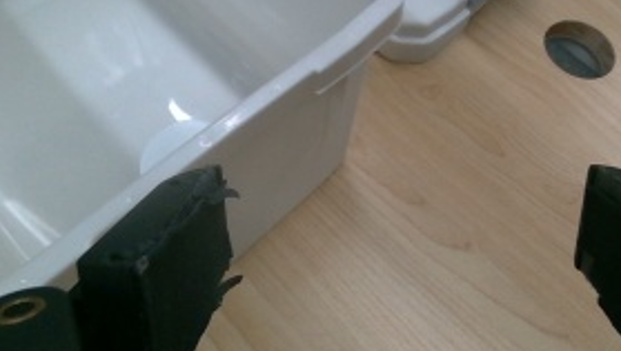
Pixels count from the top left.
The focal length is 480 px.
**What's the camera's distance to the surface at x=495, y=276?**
23.9 cm

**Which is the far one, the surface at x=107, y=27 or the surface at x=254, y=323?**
the surface at x=107, y=27

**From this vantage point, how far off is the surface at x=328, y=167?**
24.4 cm

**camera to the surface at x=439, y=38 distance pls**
28.6 cm

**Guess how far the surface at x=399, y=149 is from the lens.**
27.0 cm

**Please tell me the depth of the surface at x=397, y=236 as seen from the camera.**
24.8 cm

